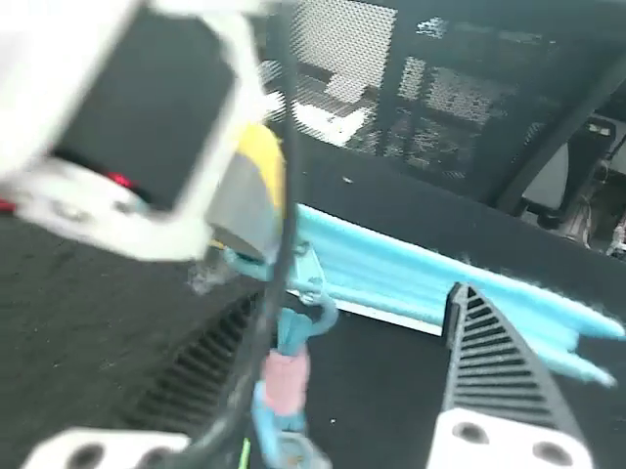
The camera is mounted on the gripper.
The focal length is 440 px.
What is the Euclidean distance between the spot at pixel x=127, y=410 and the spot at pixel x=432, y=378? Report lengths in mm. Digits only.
240
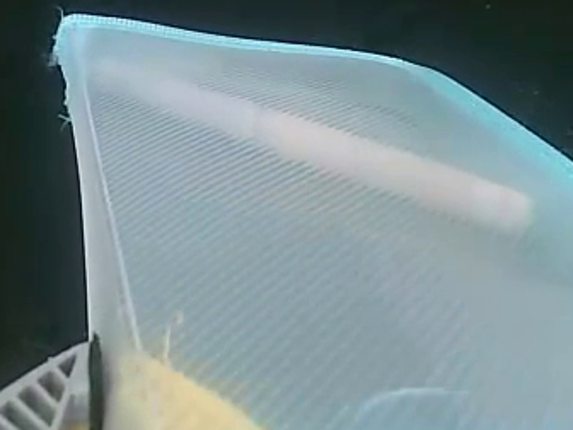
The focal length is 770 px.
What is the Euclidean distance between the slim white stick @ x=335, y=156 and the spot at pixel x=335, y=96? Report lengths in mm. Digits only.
28
